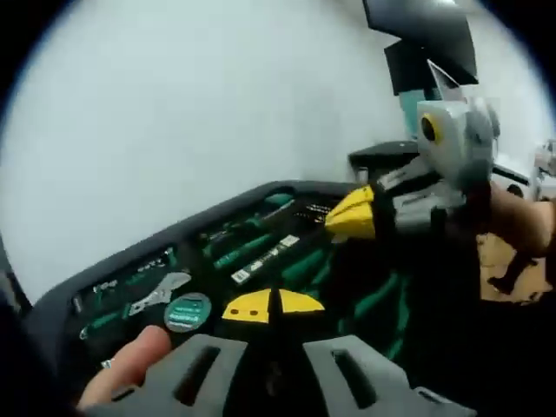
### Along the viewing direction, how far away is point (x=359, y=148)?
Looking through the camera, point (x=359, y=148) is about 1.266 meters away.

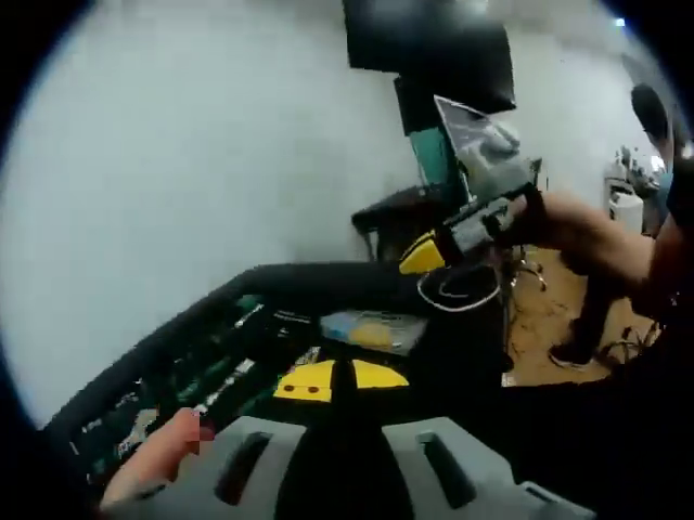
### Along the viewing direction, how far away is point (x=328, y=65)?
Looking through the camera, point (x=328, y=65) is about 1.058 meters away.

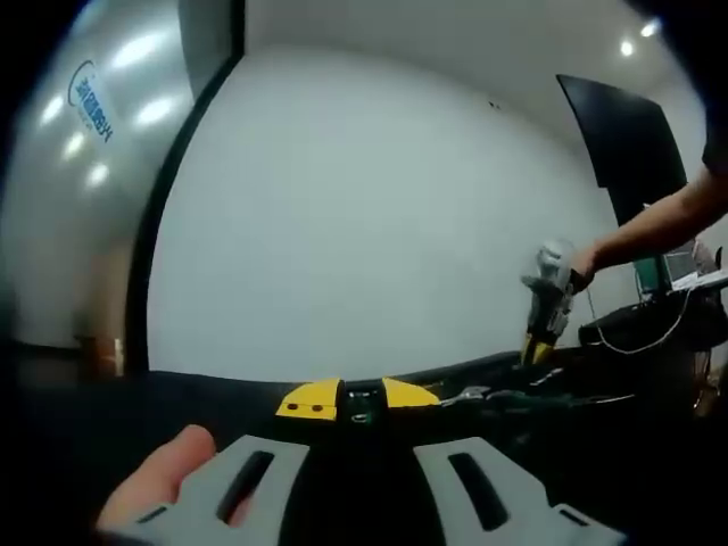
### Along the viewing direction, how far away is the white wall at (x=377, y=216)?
Looking through the camera, the white wall at (x=377, y=216) is about 0.754 meters away.

